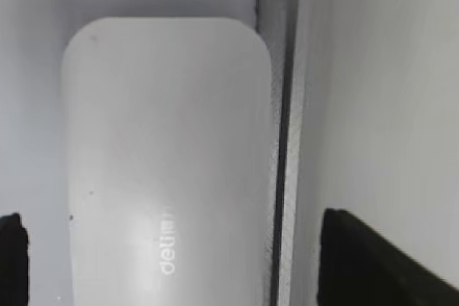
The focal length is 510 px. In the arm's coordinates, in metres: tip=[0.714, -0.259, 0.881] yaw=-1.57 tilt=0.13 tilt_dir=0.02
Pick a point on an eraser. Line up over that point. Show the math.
Eraser: at (167, 201)
Going straight down, the gripper lands at: (170, 182)
Error right in the picture ≈ -0.001 m
Error up in the picture ≈ -0.006 m
Picture right, in the arm's axes = (cos(yaw), sin(yaw)) = (cos(-1.57), sin(-1.57)) = (0.001, -1.000)
Picture up, in the arm's axes = (-sin(yaw), cos(yaw)) = (1.000, 0.001)
Move = error right * picture right + error up * picture up = -0.001 * (0.001, -1.000) + (-0.006) * (1.000, 0.001) = (-0.006, 0.001) m
New position = tip + move = (0.714, -0.259) + (-0.006, 0.001) = (0.708, -0.258) m
Distance to move = sqrt((-0.006)^2 + 0.001^2) = 0.006 m
Lined up already (within 0.02 m)? 0.006 < 0.02, so yes
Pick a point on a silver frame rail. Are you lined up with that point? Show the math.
Silver frame rail: at (284, 117)
Going straight down, the gripper lands at: (170, 182)
Error right in the picture ≈ 0.043 m
Error up in the picture ≈ 0.013 m
Picture right, in the arm's axes = (cos(yaw), sin(yaw)) = (cos(-1.57), sin(-1.57)) = (0.001, -1.000)
Picture up, in the arm's axes = (-sin(yaw), cos(yaw)) = (1.000, 0.001)
Move = error right * picture right + error up * picture up = 0.043 * (0.001, -1.000) + 0.013 * (1.000, 0.001) = (0.013, -0.043) m
New position = tip + move = (0.714, -0.259) + (0.013, -0.043) = (0.727, -0.302) m
Distance to move = sqrt(0.013^2 + (-0.043)^2) = 0.045 m
Lined up (within 0.02 m)? 0.045 >= 0.02, so no
